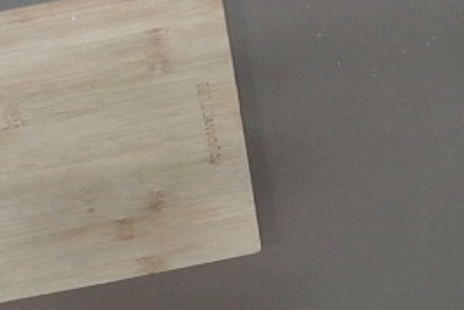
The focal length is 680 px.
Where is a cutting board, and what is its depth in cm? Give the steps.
Position in the image: (93, 119)
Edges: (15, 10), (67, 289)
Apparent size = sqrt((67 - 15)**2 + (289 - 10)**2) = 284 px
True size ~ 23.6 cm
Distance = focal length * true size / apparent size = 680 * 23.6 / 284 = 56.5 cm
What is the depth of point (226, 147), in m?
0.552
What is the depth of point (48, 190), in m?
0.553
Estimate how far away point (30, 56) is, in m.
0.527
